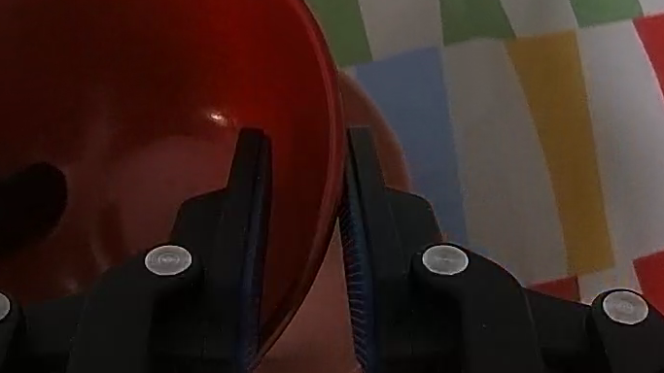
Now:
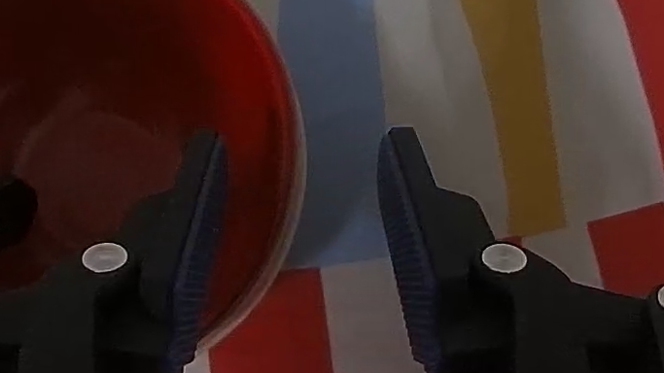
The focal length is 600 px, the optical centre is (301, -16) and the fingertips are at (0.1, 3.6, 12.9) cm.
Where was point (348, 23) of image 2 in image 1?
[420, 97]
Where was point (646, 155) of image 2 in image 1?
out of view
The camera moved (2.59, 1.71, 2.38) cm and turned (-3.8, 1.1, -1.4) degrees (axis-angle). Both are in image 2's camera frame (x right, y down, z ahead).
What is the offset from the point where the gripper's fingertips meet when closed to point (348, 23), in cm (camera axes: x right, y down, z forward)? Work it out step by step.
Same point in image 1: (420, 97)
Lens distortion: small
With the camera's turn undone = (420, 97) rotated by (3.8, -1.1, 1.4) degrees = (405, 59)
Disparity in x = 405 - 348 = 57 px
Pixels from centre = 405 - 301 = 104 px
Depth = (focal length * move right - pixels from centre * move ahead) / disparity = (600 * 2.59 - 104 * 2.38) / 57 = (1554 - 247.52) / 57 = 1306.48 / 57 = 22.9 cm
Right of the camera = (x - centre x) * depth / focal length = (348 - 301) * 22.9 / 600 = 1.8 cm
Down from the camera = (y - centre y) * depth / focal length = (23 - (-16)) * 22.9 / 600 = 1.5 cm
Offset = (right, down, depth) - fingertips = (1.8, 1.5, 22.9) - (0.1, 3.6, 12.9) = (1.7, -2.1, 10.0) cm
Between the fingers? no
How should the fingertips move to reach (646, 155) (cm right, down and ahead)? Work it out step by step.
Same point in image 1: out of view, so can't triangulate
Depth by eye: about 18.3 cm
Right of the camera: about 12.3 cm
Down from the camera: about 6.2 cm
Offset = (right, down, depth) - fingertips = (12.3, 6.2, 18.3) - (0.1, 3.6, 12.9) = (12.2, 2.6, 5.4) cm
Between the fingers? no
